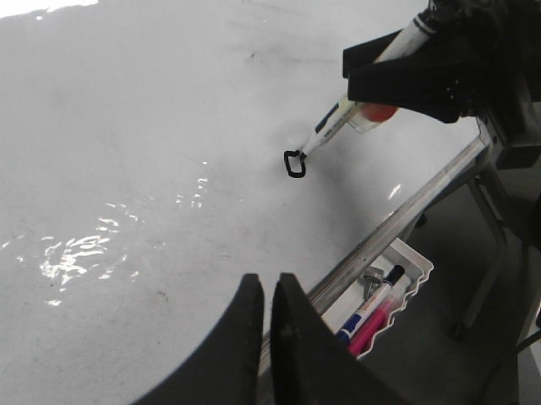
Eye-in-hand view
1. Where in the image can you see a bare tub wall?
bare tub wall not visible
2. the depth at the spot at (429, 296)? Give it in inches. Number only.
56.4
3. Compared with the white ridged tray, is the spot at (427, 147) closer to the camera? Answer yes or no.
yes
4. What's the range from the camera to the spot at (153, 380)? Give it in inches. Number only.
8.8
